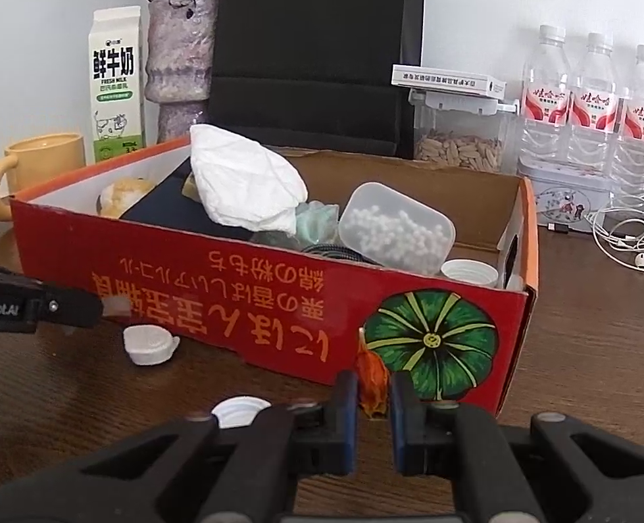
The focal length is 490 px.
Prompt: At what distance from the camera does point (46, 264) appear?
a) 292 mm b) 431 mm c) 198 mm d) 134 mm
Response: a

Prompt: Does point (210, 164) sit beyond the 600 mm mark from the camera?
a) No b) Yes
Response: a

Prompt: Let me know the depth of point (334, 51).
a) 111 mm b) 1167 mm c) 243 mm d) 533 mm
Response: d

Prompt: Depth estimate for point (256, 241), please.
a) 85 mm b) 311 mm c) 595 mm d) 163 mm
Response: b

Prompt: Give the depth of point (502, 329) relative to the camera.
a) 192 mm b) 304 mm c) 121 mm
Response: a

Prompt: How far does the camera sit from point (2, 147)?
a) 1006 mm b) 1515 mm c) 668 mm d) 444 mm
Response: a

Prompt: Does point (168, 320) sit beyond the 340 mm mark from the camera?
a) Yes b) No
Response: b

